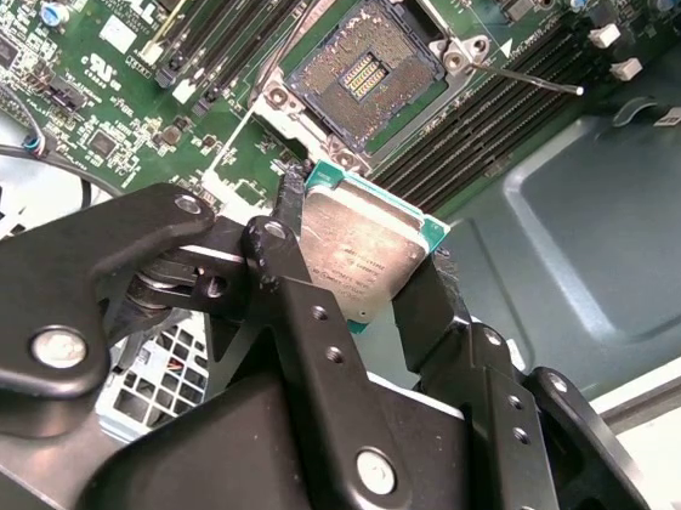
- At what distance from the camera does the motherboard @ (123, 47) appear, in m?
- 0.224 m.
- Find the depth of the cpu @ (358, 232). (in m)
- 0.141 m.
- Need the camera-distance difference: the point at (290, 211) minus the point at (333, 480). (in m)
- 0.066 m.
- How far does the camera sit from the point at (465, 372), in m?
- 0.107 m.
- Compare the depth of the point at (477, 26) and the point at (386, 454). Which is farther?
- The point at (477, 26).
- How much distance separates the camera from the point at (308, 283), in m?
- 0.099 m.
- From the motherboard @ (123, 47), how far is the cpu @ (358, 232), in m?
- 0.164 m.
